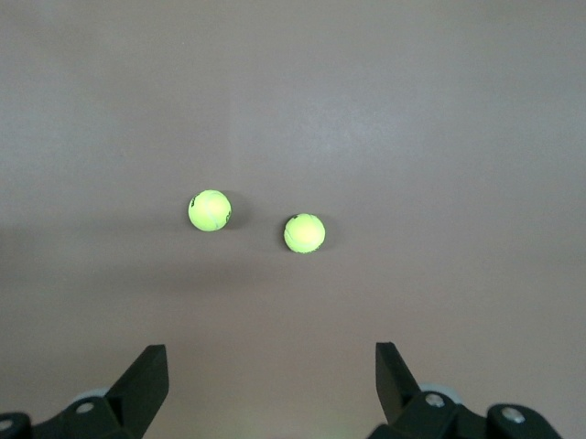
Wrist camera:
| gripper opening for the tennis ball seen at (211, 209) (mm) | 66 |
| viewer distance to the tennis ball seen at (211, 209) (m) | 0.548 |
